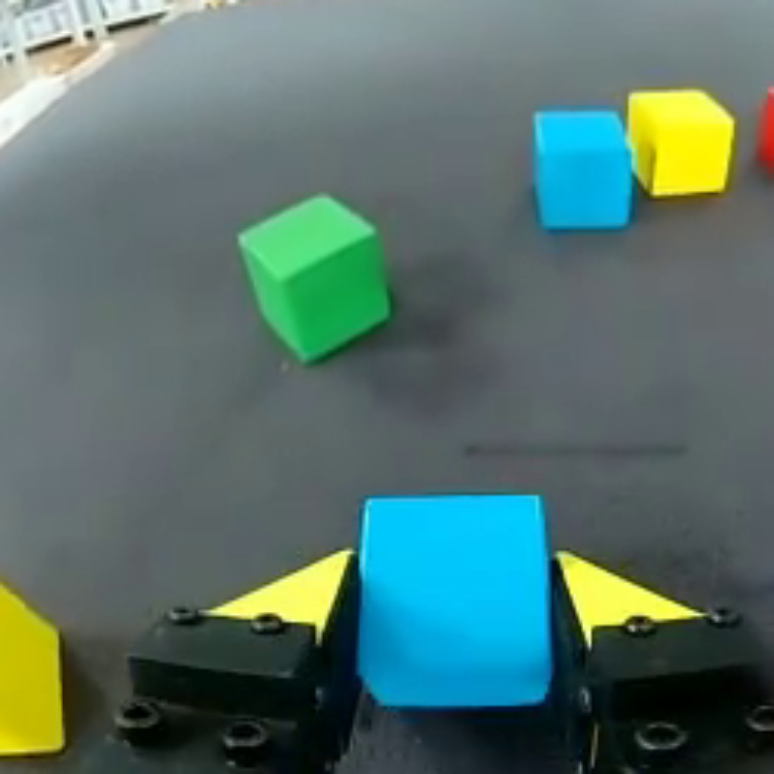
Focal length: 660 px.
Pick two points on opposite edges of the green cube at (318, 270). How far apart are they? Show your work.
Actual size ≈ 4.1 cm
Edge pixels: (288, 209), (353, 339)
Size in the image = sqrt((353 - 288)^2 + (339 - 209)^2) = 145 px
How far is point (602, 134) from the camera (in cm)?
20.6
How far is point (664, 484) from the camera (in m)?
0.14
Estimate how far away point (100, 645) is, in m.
0.11
